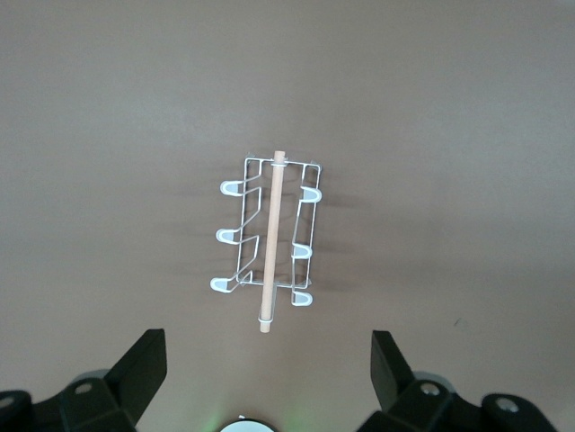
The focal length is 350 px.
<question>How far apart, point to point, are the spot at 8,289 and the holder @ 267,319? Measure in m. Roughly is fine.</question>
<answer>0.55 m</answer>
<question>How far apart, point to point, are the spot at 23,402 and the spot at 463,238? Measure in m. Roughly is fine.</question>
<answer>0.67 m</answer>
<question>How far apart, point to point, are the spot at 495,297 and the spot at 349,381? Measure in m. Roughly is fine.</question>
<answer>0.32 m</answer>
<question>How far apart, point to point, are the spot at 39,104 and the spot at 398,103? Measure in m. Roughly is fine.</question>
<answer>0.63 m</answer>
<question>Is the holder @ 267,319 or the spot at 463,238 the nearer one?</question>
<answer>the holder @ 267,319</answer>
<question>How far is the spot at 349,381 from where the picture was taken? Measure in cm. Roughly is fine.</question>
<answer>69 cm</answer>
